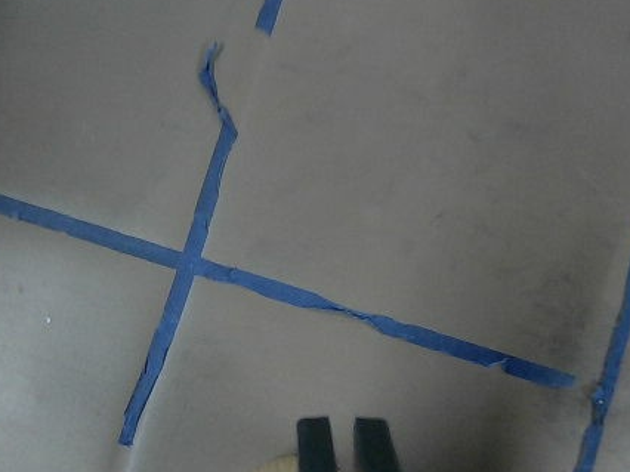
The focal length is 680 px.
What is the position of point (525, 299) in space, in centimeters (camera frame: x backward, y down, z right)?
(-37.7, 3.4, 11.5)

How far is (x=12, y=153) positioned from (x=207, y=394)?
16.8 cm

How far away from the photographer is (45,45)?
0.369 meters

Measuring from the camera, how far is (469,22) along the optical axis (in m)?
0.382

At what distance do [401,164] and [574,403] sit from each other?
0.521ft

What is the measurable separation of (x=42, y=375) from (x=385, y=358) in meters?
0.183

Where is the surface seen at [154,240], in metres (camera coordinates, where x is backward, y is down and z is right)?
(-0.368, 0.002, -0.087)

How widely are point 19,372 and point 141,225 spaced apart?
100 millimetres

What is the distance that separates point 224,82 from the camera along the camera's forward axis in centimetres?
37.3

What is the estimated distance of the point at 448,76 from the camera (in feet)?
1.246

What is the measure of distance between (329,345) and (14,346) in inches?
6.61

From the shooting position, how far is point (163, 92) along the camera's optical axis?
0.372 metres

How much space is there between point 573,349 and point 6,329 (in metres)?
0.305

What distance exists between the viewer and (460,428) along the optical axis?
0.372 m

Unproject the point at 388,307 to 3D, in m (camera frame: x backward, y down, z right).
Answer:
(-0.373, 0.038, 0.040)

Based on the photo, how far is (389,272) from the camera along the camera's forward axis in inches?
14.71

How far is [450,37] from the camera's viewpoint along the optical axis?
381 millimetres

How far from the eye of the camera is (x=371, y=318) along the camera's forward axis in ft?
1.221
